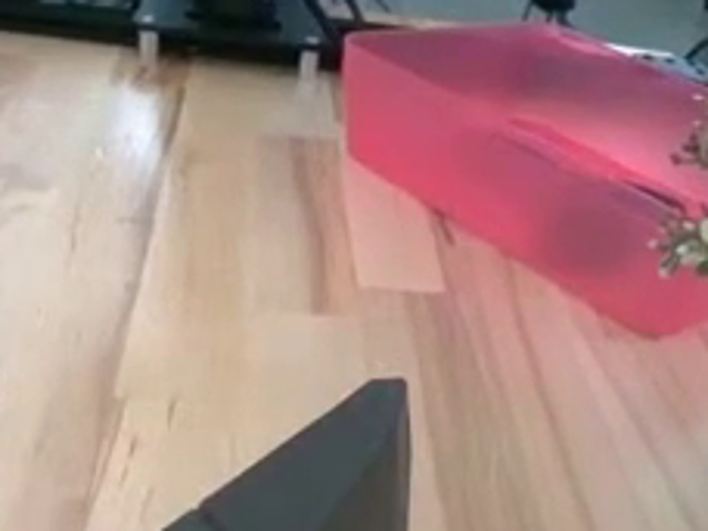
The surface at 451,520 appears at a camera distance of 0.334 m.
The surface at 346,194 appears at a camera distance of 0.553 m.
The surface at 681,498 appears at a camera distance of 0.354 m.
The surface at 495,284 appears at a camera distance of 0.483 m.
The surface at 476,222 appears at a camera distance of 0.525 m.
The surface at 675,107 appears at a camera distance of 0.623 m.
